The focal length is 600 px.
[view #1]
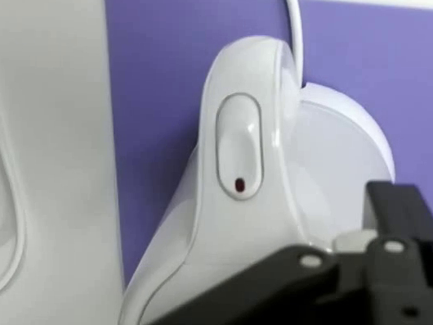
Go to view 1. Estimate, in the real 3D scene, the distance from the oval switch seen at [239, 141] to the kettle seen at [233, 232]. about 34 mm
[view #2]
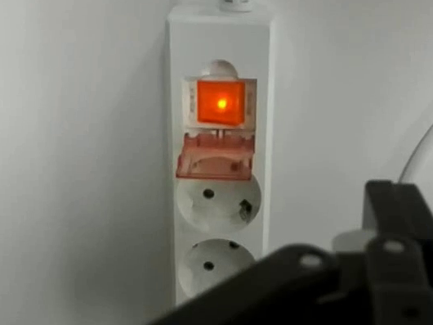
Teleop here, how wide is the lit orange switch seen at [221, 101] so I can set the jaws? about 23 mm
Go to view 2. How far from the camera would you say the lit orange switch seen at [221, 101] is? about 277 mm
